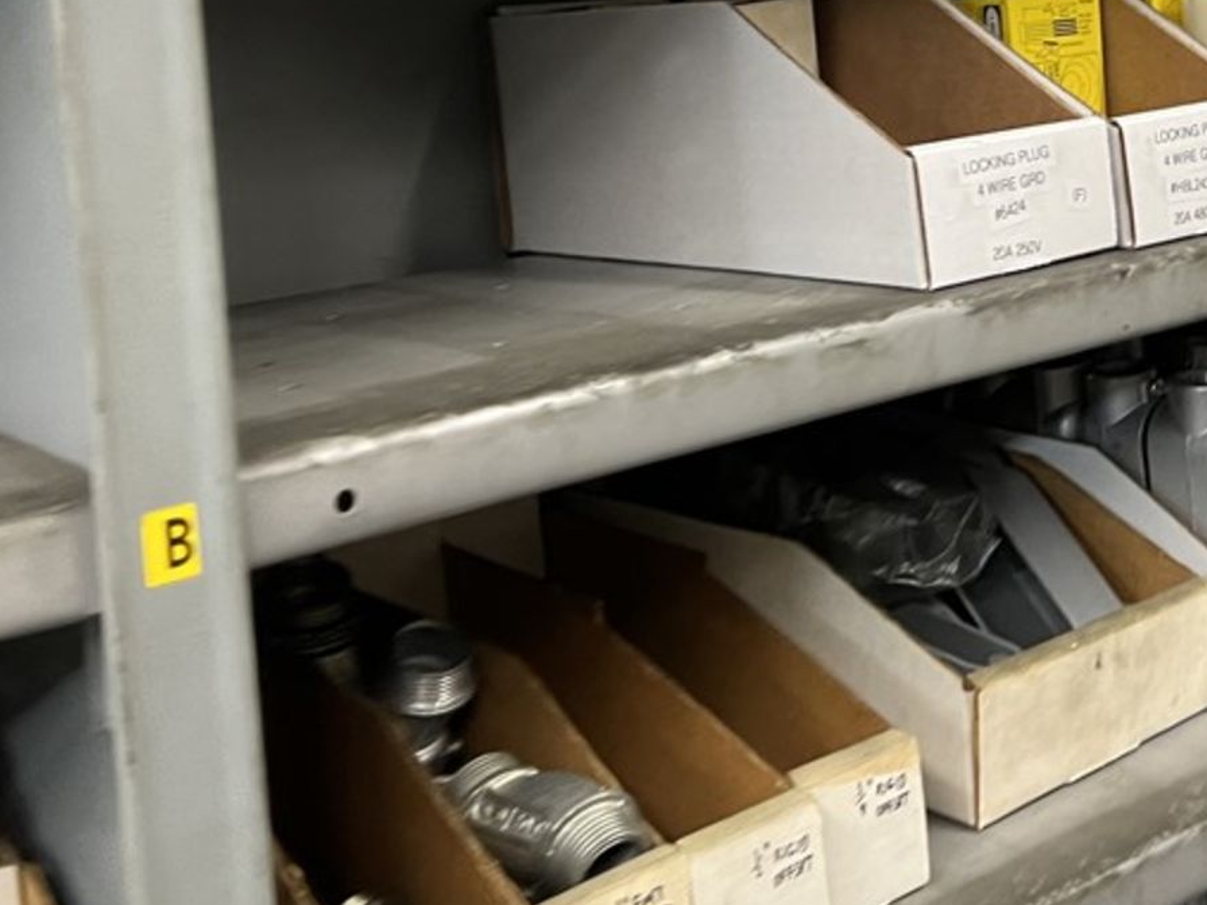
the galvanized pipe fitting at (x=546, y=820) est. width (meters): 0.05
